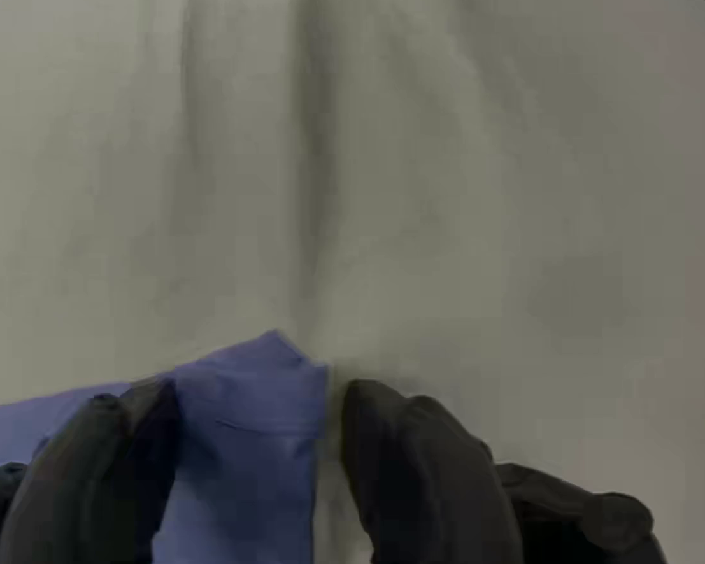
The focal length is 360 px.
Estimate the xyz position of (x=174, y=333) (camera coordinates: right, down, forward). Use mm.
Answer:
(-59, 19, 112)

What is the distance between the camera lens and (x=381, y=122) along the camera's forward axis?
124 millimetres

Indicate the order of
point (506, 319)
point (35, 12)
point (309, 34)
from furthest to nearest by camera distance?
point (35, 12) → point (309, 34) → point (506, 319)

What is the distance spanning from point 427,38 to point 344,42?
3.7 cm

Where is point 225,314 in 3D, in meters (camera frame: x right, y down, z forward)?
(-0.041, 0.011, 0.113)

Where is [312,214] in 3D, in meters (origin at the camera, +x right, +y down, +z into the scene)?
(-0.013, -0.022, 0.118)

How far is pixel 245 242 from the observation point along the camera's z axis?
11.8 cm

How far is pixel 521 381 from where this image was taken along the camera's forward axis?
0.343ft

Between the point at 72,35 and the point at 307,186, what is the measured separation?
0.230m

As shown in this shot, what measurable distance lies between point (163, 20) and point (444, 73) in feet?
0.521

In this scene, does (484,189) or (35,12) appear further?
(35,12)

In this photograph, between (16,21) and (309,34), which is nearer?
(309,34)

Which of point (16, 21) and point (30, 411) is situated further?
point (16, 21)

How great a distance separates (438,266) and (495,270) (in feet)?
0.062

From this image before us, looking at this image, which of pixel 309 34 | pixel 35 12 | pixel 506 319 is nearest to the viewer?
pixel 506 319

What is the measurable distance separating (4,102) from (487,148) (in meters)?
0.312

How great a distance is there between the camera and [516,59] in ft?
0.417

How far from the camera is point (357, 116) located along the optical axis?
0.411ft

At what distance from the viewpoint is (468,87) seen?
126 mm

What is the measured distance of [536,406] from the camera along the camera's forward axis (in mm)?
103

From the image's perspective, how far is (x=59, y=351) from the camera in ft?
0.371

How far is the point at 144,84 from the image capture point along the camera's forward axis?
13.8cm

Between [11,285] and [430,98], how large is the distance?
0.208 meters
